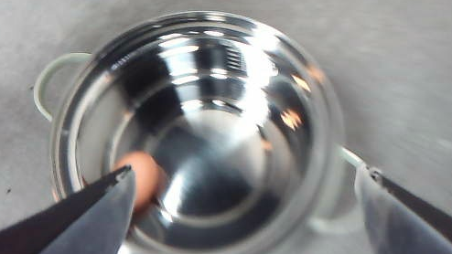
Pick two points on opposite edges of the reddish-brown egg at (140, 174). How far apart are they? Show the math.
Physical size ≈ 5.0 cm
Edge pixels: (131, 153), (152, 199)
Size in pixels = √((152 - 131)² + (199 - 153)²) = 51 px
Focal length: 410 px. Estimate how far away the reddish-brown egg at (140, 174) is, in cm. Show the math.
Distance = focal length · physical size / size in pixels = 410 · 5.0 / 51 = 40.2 cm
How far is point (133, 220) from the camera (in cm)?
36.2
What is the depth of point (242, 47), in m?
0.361
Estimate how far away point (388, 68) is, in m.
0.512
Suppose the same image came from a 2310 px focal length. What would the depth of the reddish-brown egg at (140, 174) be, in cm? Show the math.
Distance = focal length · physical size / size in pixels = 2310 · 5.0 / 51 = 226.5 cm
